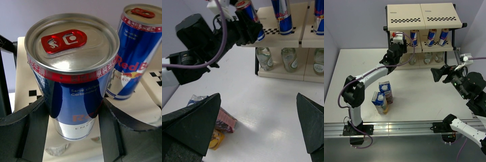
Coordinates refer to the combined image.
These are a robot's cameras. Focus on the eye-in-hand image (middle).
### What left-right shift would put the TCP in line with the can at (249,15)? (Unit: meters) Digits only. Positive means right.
-0.035

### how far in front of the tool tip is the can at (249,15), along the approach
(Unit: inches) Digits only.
12.7

